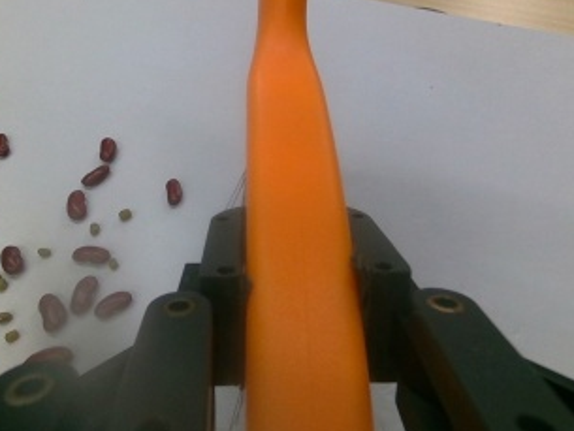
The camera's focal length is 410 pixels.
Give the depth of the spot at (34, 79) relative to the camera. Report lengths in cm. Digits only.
24.1
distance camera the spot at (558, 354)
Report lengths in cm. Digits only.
15.6
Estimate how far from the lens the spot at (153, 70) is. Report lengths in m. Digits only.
0.247
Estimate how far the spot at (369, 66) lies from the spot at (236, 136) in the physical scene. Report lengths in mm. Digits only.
99
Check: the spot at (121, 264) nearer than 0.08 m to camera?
no
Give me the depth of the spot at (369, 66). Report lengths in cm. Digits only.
25.3
